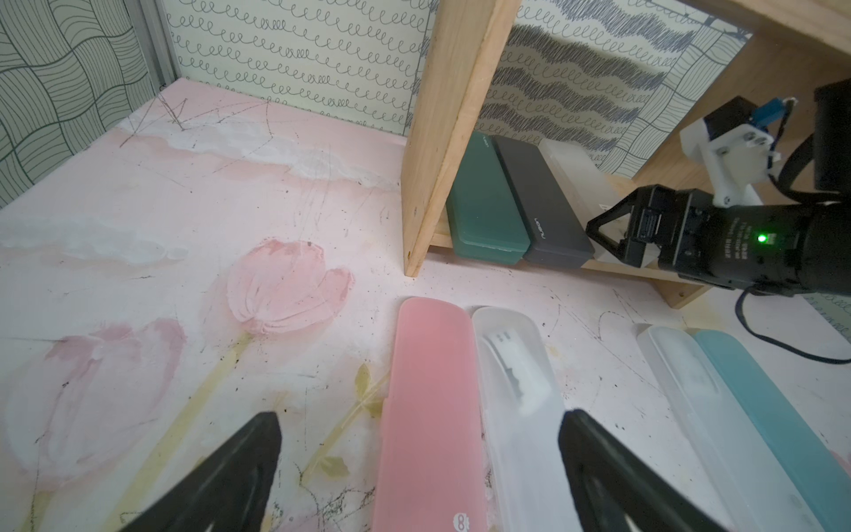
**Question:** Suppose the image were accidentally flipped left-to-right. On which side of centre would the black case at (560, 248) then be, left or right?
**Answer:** Left.

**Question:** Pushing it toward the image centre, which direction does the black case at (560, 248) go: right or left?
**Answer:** Left.

